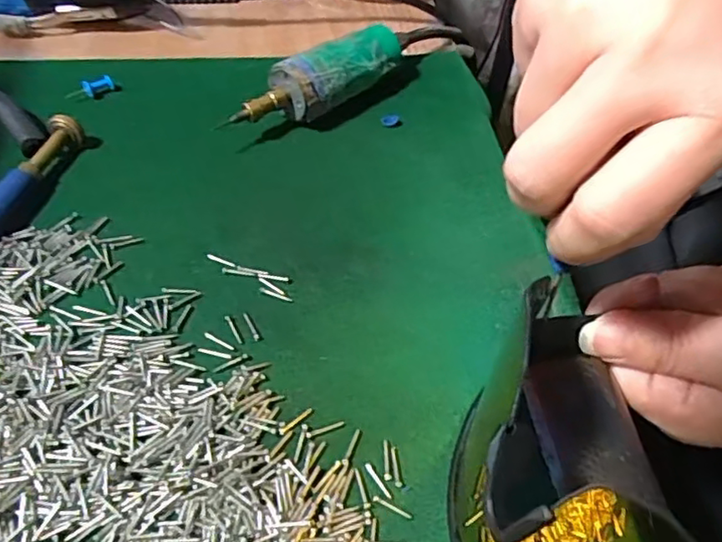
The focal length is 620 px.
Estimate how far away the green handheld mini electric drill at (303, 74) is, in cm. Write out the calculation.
Opposite edges: (226, 123), (398, 37)
Real size ≈ 9.0 cm
Size in pixels = √((398 - 226)² + (123 - 37)²) = 192 px
Depth = focal length · real size / size in pixels = 620 · 9.0 / 192 = 29.1 cm
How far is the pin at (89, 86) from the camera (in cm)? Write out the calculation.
Opposite edges: (65, 96), (115, 82)
Real size ≈ 2.5 cm
Size in pixels = √((115 - 65)² + (96 - 82)²) = 52 px
Depth = focal length · real size / size in pixels = 620 · 2.5 / 52 = 29.8 cm
